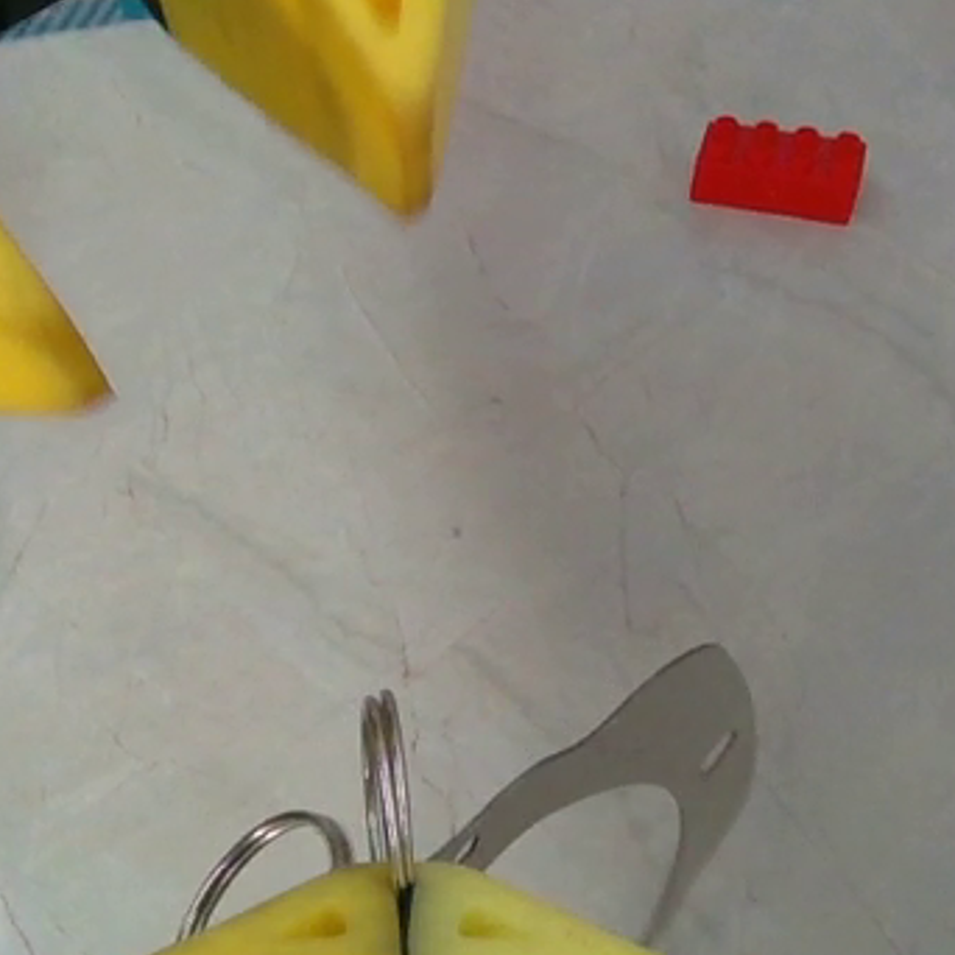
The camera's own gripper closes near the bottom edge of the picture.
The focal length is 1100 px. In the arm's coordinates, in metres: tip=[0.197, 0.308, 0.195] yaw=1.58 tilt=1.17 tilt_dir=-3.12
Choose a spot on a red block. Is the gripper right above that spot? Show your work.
Red block: at (763, 168)
Going straight down, the gripper lands: below the image
Error right in the image ≈ 0.143 m
Error up in the image ≈ 0.356 m
Image right, in the arm's axes = (cos(yaw), sin(yaw)) = (cos(1.58), sin(1.58)) = (-0.009, 1.000)
Image up, in the arm's axes = (-sin(yaw), cos(yaw)) = (-1.000, -0.009)
Move = error right · image right + error up · image up = 0.143 · (-0.009, 1.000) + 0.356 · (-1.000, -0.009) = (-0.357, 0.140) m
Goal = tip + move = (0.197, 0.308) + (-0.357, 0.140) = (-0.160, 0.448) m
Distance to move = √((-0.357)² + 0.140²) = 0.383 m
Lined up (within 0.02 m)? 0.383 ≥ 0.02, so no
